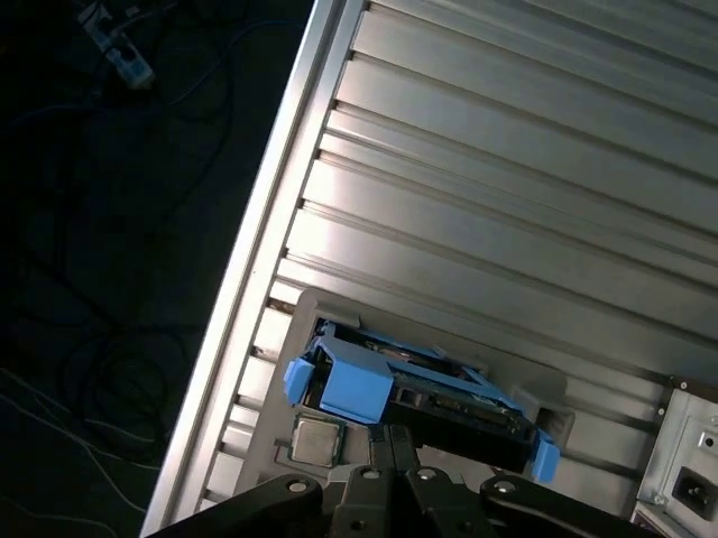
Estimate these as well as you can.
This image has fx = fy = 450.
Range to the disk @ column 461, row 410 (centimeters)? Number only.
19.1
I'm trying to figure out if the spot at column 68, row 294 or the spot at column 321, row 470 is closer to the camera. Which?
spot at column 321, row 470
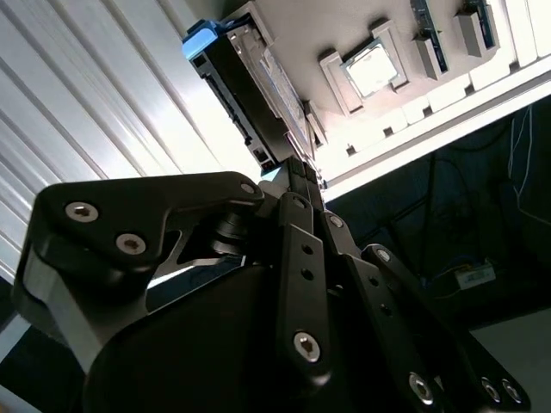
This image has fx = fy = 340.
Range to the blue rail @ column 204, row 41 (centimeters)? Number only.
14.6
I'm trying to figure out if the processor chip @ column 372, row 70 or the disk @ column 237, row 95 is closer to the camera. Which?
disk
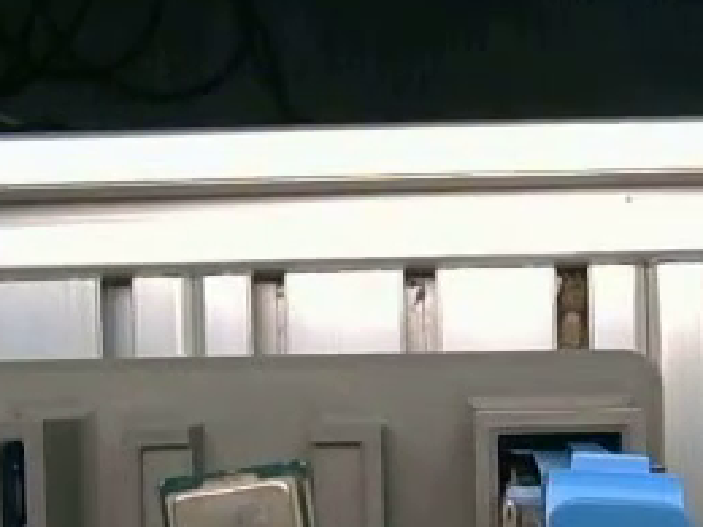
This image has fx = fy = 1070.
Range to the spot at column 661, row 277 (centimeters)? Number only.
27.6
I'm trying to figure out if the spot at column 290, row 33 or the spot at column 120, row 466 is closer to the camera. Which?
spot at column 120, row 466
